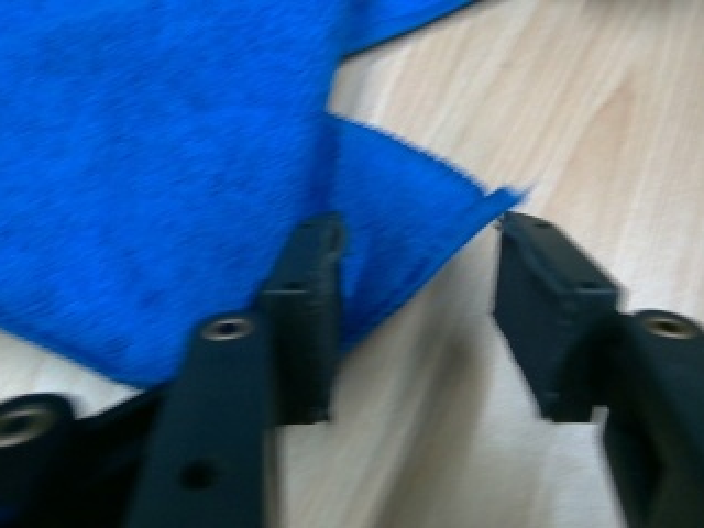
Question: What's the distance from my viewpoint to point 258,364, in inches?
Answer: The estimated depth of point 258,364 from the camera is 2.6 in.

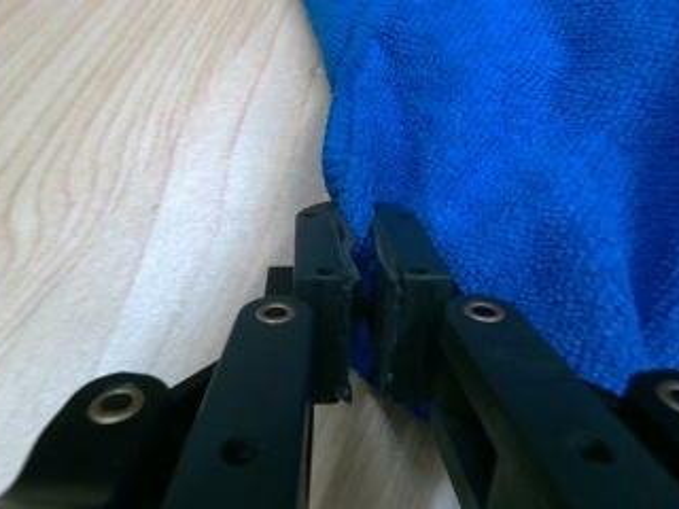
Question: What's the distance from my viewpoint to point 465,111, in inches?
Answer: The estimated depth of point 465,111 from the camera is 4.9 in.

